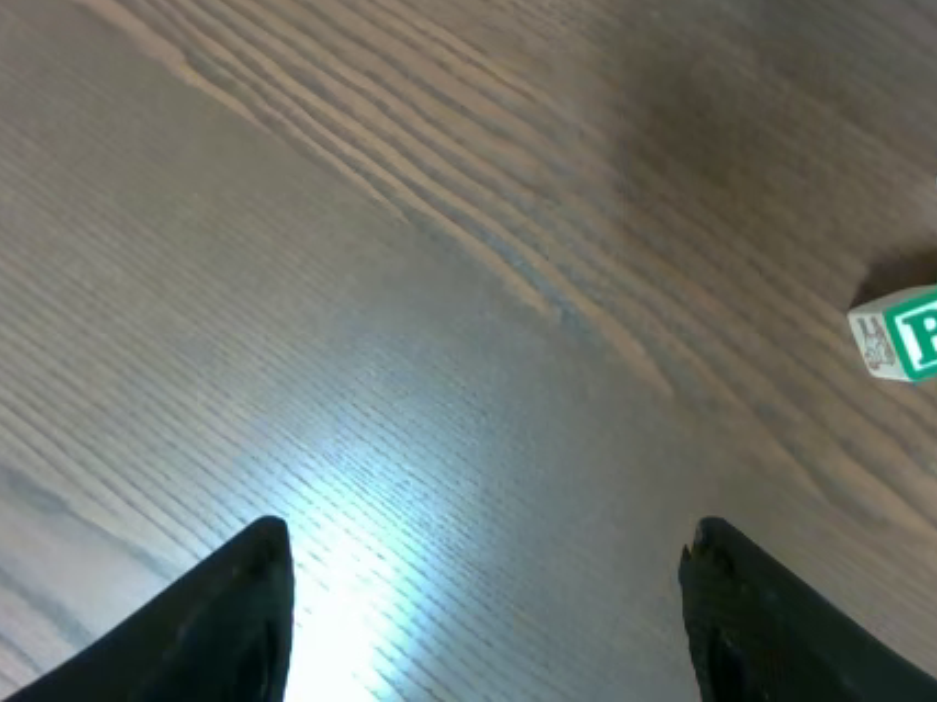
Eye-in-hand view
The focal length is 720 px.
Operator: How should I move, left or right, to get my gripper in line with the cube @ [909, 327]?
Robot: Right
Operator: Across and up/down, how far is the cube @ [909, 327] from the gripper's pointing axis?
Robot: 0.164 m to the right and 0.054 m down
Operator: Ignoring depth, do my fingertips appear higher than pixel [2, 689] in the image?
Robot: Yes
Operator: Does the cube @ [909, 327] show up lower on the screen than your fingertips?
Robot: No
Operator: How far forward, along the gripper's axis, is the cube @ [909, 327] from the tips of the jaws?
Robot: 0.171 m
